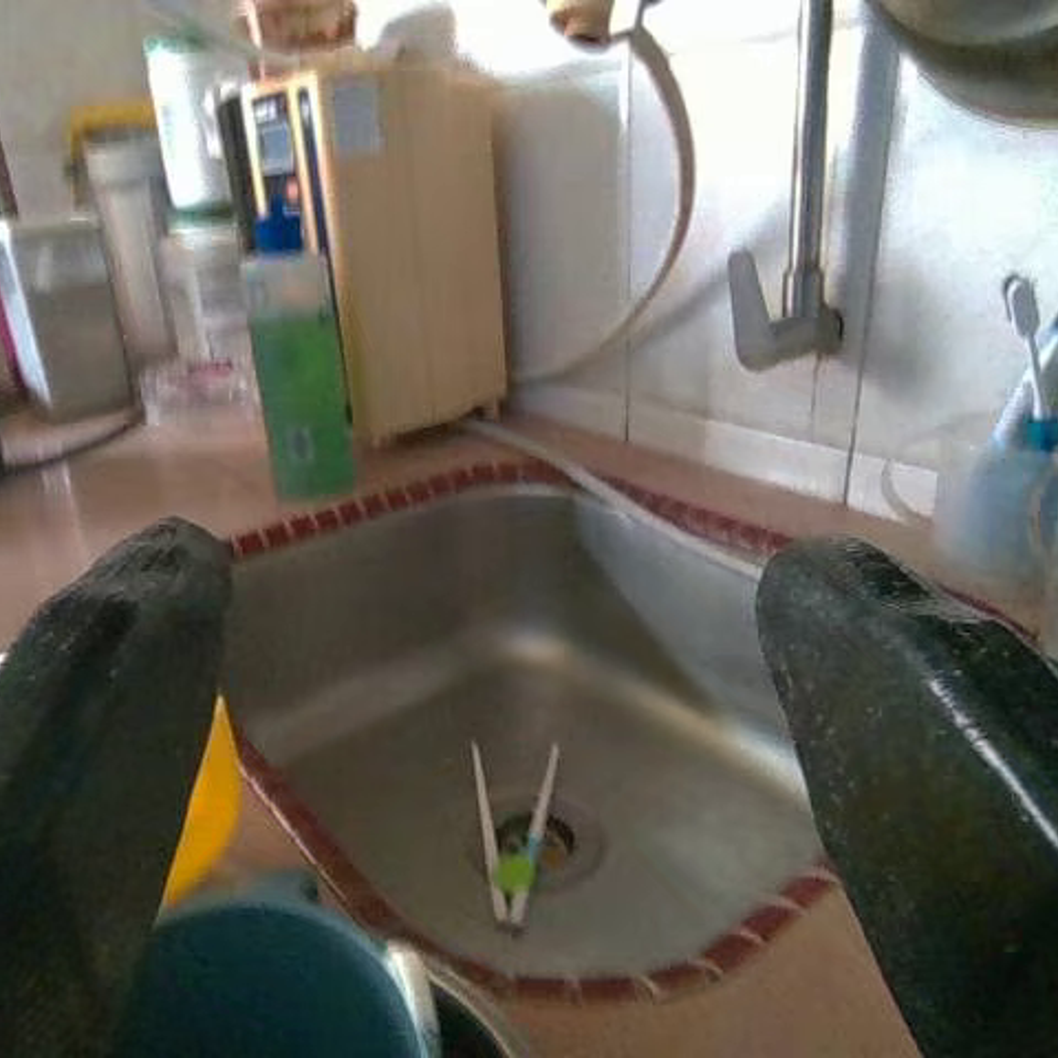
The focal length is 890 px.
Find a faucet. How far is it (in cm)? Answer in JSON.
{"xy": [812, 329], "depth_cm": 50.8}
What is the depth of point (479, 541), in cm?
66.3
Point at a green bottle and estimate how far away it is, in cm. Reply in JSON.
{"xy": [298, 358], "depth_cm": 59.7}
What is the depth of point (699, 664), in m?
0.57
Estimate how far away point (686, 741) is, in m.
0.57
